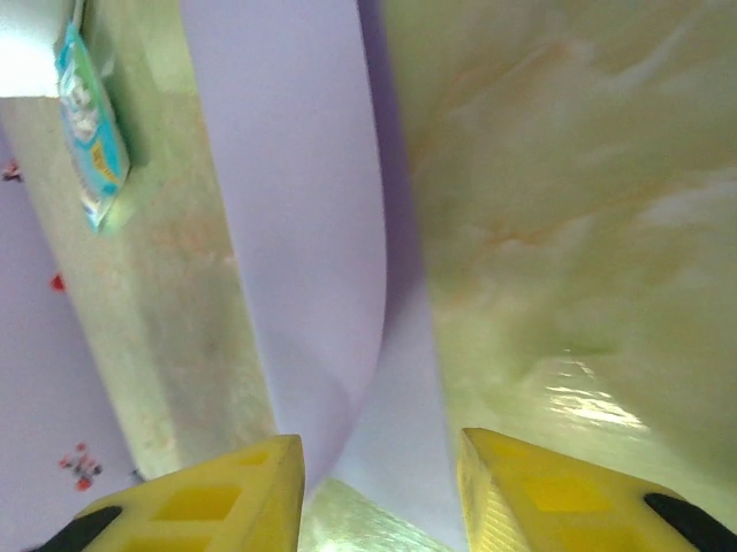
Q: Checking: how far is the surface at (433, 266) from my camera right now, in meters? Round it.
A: 0.12
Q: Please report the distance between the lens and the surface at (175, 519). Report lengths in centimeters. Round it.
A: 7
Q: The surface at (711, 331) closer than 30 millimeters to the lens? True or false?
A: False.
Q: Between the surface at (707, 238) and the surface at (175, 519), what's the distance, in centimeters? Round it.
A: 10
